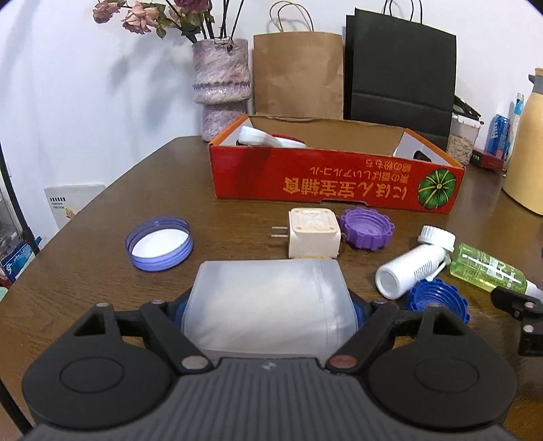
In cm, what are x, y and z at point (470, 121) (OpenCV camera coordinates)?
(48.4, -25.4, 42.9)

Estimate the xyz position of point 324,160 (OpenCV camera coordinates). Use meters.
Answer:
(0.061, -0.073, 0.271)

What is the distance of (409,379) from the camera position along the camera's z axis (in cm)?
4.7

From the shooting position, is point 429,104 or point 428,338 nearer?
point 428,338

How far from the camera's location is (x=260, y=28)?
0.478 meters

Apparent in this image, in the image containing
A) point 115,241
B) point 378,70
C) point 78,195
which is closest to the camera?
point 115,241

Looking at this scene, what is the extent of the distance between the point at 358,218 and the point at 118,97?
750 mm

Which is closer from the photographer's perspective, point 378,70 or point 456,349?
point 456,349

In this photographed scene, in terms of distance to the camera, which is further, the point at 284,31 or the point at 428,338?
the point at 284,31

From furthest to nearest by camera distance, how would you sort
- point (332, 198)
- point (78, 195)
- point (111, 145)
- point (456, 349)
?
point (78, 195), point (111, 145), point (332, 198), point (456, 349)

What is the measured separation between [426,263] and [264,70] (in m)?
0.526

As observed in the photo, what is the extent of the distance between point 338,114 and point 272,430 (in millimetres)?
574

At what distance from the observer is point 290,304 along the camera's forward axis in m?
0.110

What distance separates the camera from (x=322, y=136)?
0.473 metres

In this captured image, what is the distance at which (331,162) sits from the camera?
0.272m

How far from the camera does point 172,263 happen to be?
0.210 meters

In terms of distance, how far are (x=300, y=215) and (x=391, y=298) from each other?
0.105 m

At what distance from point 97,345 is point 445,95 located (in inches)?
25.95

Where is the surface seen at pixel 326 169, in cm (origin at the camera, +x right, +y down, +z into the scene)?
(6.3, -6.4, 27.8)

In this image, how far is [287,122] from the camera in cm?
46.5

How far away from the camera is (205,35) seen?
40.5cm

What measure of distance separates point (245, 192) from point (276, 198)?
0.129 ft

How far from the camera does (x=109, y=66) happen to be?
532 mm
